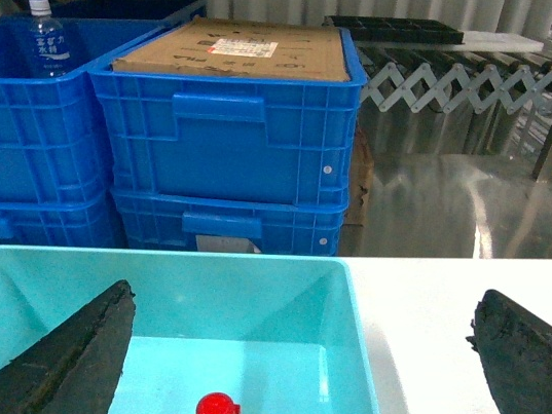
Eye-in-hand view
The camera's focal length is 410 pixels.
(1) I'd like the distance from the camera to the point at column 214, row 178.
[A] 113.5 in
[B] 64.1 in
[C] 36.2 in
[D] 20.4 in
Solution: [D] 20.4 in
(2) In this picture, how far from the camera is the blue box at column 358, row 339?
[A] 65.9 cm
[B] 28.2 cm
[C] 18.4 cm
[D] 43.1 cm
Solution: [B] 28.2 cm
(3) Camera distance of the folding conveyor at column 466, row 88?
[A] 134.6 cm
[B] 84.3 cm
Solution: [A] 134.6 cm
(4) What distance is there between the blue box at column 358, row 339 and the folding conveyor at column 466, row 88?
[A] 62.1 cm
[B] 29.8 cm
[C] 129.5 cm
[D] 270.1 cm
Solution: [C] 129.5 cm
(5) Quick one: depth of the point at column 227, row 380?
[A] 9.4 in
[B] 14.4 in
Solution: [B] 14.4 in
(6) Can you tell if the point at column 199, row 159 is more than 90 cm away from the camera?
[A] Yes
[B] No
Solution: [B] No
